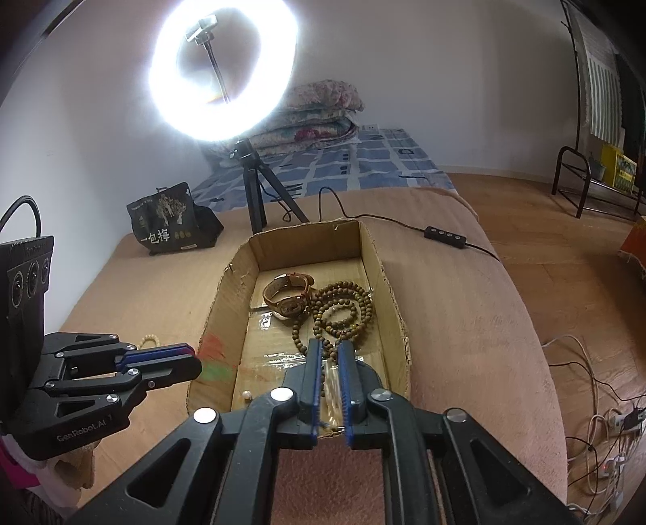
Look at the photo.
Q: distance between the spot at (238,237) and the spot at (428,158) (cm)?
68.9 centimetres

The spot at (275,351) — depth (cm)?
25.9 centimetres

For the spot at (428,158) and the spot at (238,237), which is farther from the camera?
the spot at (428,158)

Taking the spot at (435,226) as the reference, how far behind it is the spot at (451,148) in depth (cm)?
90.9 centimetres

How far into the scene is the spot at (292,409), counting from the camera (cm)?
7.5 centimetres

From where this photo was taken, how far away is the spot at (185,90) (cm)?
26.2 centimetres

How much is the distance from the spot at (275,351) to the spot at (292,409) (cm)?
19.3 centimetres

